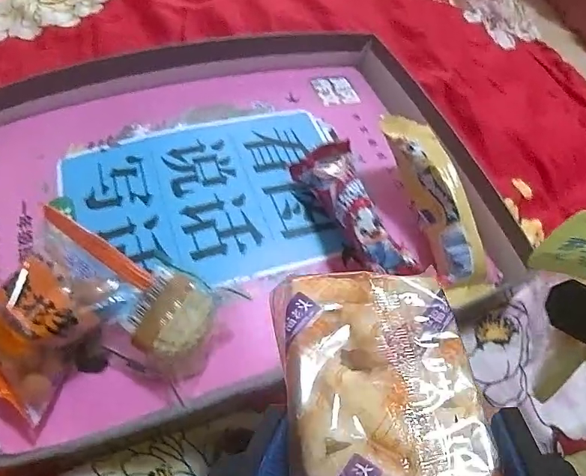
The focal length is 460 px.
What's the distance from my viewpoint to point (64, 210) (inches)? ~9.3 inches
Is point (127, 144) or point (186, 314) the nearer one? point (186, 314)
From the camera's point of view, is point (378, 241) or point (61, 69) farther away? point (61, 69)
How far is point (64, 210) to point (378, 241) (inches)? ~6.8 inches
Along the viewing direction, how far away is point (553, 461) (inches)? ~3.1 inches
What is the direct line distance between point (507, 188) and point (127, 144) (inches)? ~10.1 inches
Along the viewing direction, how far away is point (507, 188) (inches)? ~12.0 inches
